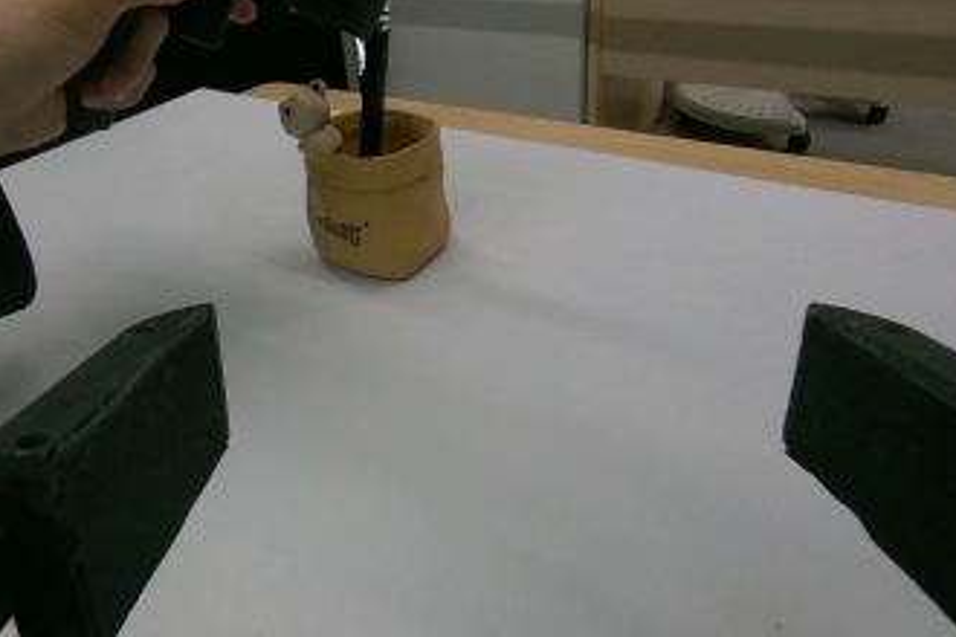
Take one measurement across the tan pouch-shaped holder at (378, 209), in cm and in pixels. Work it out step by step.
Real size: about 7.8 cm
Opposite edges: (307, 201), (445, 191)
Size in the image = sqrt((445 - 307)^2 + (201 - 191)^2) = 138 px
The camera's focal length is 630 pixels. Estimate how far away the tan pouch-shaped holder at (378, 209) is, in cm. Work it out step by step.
Distance from the camera = focal length * real size / size in the image = 630 * 7.8 / 138 = 35.6 cm
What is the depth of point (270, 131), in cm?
57.7
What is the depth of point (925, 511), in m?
0.075
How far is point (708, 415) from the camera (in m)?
0.259
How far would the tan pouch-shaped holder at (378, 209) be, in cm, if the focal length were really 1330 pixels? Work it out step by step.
Distance from the camera = focal length * real size / size in the image = 1330 * 7.8 / 138 = 75.2 cm
